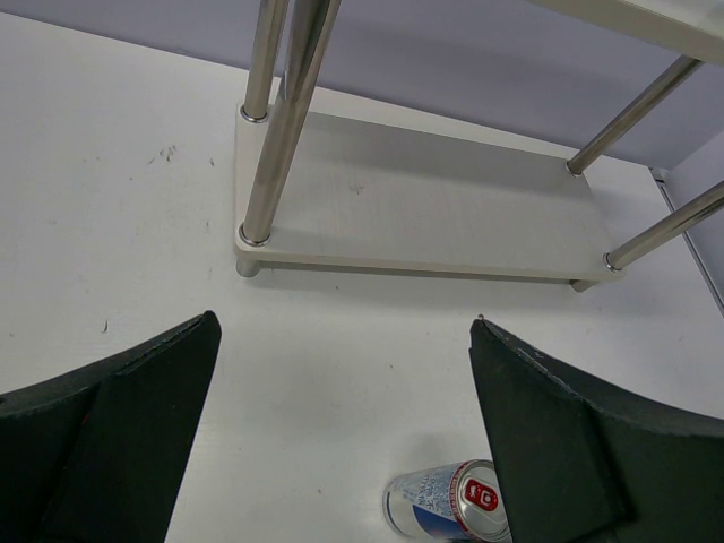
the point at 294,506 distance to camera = 0.380 m
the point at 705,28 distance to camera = 0.251 m
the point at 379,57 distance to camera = 0.610 m
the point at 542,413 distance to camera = 0.091 m
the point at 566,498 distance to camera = 0.081 m
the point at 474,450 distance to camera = 0.460 m
